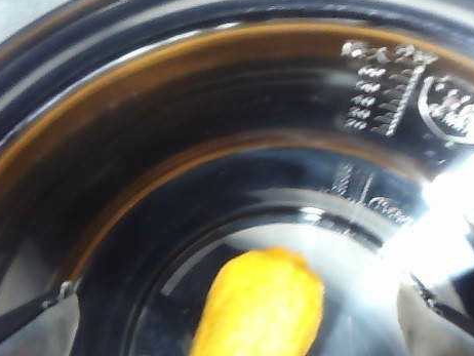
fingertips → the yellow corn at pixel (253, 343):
2.4 cm
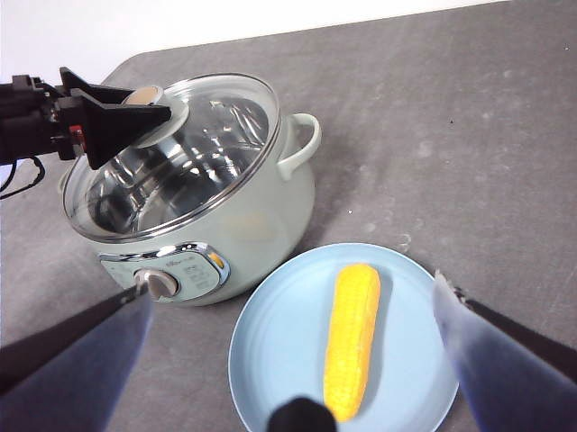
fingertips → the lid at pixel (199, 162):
40.6 cm
